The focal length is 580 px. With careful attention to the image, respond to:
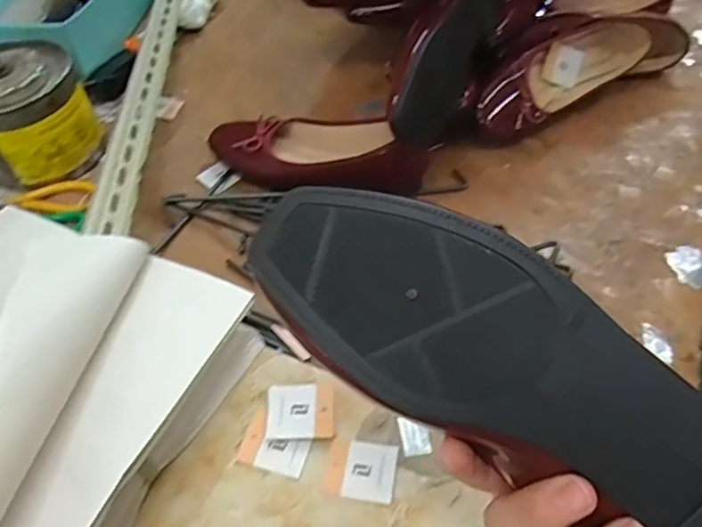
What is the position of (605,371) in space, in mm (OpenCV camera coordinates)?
(95, 40, 216)

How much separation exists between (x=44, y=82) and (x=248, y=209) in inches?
9.91

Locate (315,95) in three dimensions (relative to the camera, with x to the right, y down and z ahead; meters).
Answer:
(-0.046, -0.219, 0.758)

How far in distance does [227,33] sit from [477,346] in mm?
773

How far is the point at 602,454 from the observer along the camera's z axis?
21.4 centimetres

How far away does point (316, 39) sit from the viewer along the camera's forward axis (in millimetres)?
834

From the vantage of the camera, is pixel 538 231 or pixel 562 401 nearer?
pixel 562 401

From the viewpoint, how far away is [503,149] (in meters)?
0.681

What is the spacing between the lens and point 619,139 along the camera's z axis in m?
0.687

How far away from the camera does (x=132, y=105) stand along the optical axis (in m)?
0.631

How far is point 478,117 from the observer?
0.653 m

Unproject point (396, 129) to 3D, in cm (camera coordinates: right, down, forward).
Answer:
(4.4, -12.8, 55.6)

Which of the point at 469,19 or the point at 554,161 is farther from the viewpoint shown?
the point at 554,161

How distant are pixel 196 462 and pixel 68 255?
0.593ft

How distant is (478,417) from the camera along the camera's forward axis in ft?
0.703

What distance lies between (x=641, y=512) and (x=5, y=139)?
0.634 metres

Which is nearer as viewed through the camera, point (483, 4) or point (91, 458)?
point (91, 458)

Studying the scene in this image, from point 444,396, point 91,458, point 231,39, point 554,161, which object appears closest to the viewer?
point 444,396

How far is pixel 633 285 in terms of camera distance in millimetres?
543

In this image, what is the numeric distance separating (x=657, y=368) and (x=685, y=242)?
1.420 ft

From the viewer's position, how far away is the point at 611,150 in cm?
67.5

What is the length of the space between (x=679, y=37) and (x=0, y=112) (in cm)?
78.8

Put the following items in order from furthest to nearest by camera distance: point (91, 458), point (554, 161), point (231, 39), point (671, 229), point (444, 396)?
point (231, 39) → point (554, 161) → point (671, 229) → point (91, 458) → point (444, 396)
